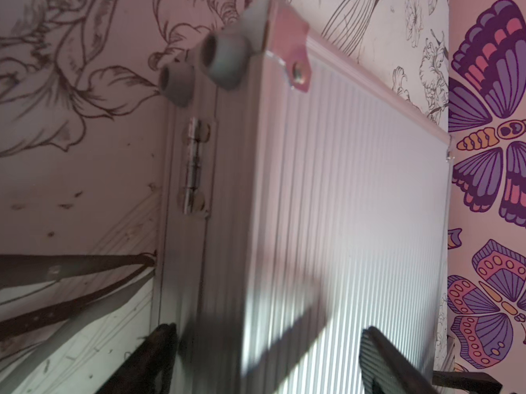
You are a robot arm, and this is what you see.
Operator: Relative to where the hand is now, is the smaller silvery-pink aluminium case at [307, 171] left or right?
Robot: right
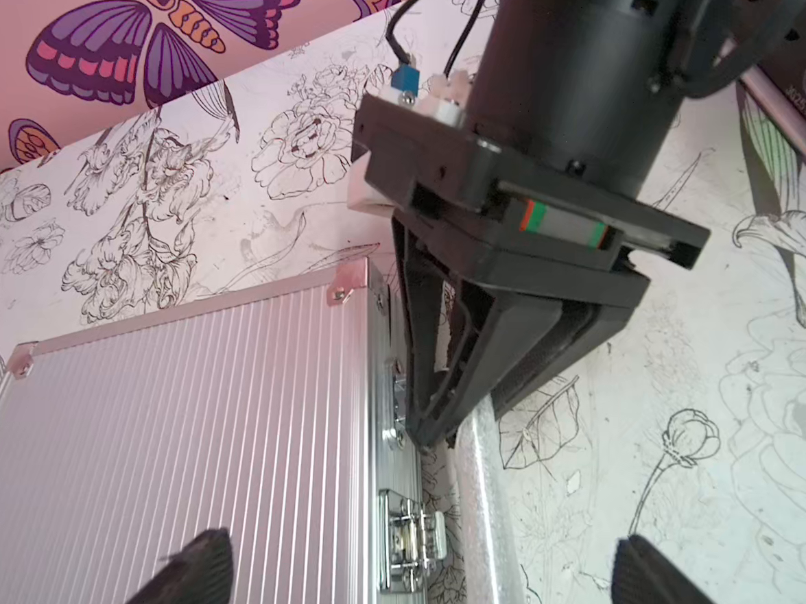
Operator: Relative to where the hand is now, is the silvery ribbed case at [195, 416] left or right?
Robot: left
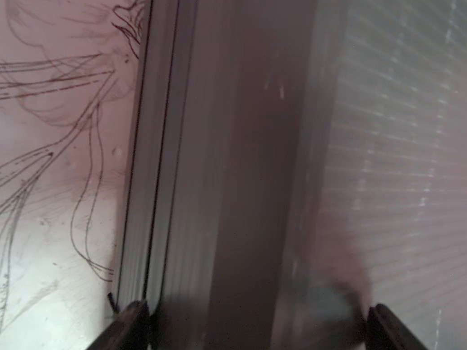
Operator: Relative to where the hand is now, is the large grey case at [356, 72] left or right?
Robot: right
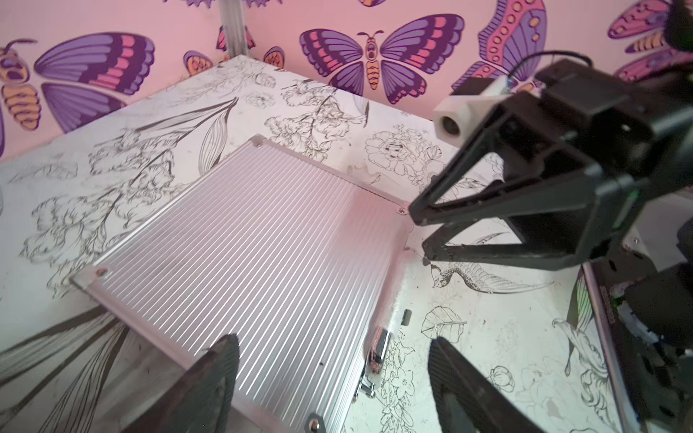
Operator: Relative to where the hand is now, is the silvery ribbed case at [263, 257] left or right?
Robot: left
